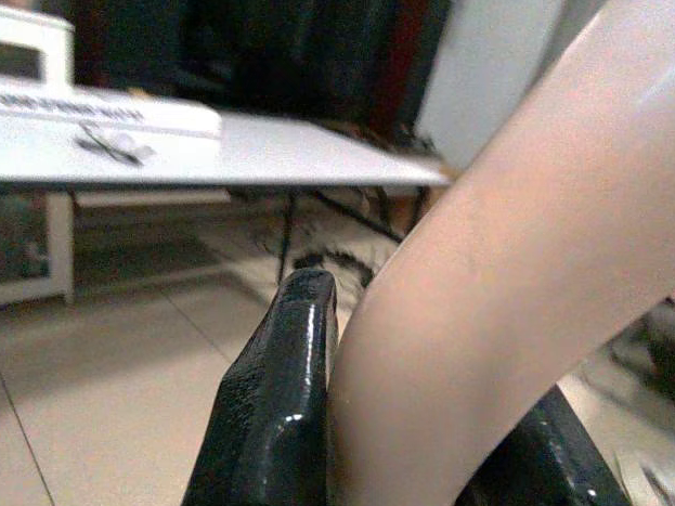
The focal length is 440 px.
Question: Report the depth value at the spot at pixel (x=615, y=217). (in inches)
Answer: approximately 2.2 inches

Question: Camera distance of the spot at pixel (x=290, y=327)? (in inches)
Answer: approximately 2.7 inches

Question: I'd like the distance from the camera to the spot at pixel (x=452, y=481). (in inches)
Answer: approximately 2.4 inches

Question: Compared with the spot at pixel (x=466, y=260), is the spot at pixel (x=53, y=465) closer to the camera?
Answer: nope

Question: What's the distance from my viewpoint to the spot at pixel (x=326, y=406)? (in inches)
Answer: approximately 2.5 inches

Question: Give me the direct distance from the spot at pixel (x=326, y=406) to the spot at pixel (x=466, y=260). (in inches)
Answer: approximately 1.1 inches

